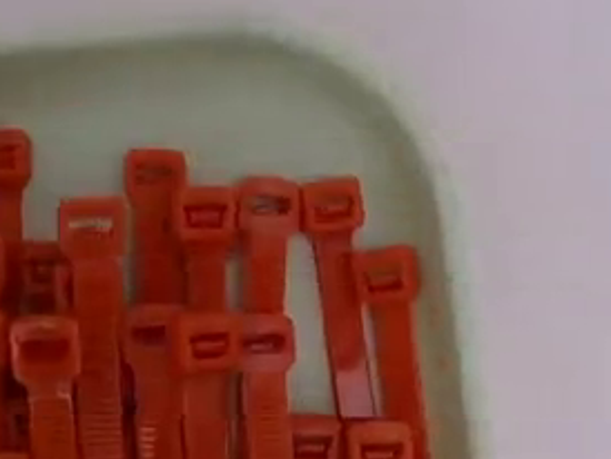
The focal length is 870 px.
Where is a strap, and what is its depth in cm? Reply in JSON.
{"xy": [333, 203], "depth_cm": 13.2}
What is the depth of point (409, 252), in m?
0.130
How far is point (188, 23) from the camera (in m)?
0.129
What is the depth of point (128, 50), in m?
0.131
